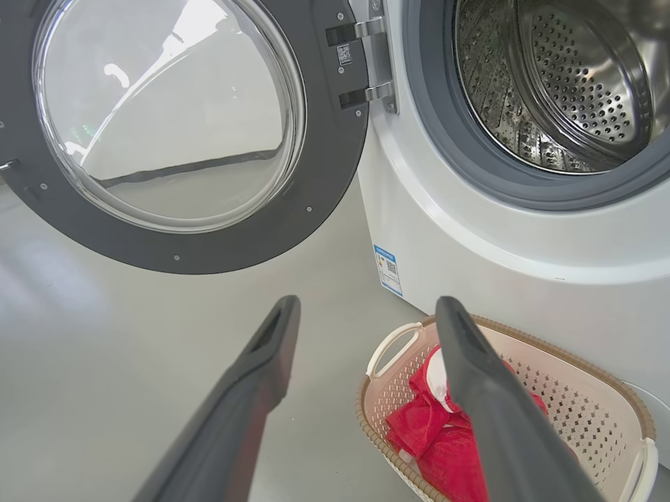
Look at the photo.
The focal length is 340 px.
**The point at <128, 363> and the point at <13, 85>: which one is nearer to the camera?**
the point at <13, 85>

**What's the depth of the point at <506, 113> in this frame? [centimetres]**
about 51.3 centimeters

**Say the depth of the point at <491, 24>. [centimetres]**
about 50.4 centimeters

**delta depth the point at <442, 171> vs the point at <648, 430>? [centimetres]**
about 14.9 centimeters

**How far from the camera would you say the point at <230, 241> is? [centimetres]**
about 49.5 centimeters

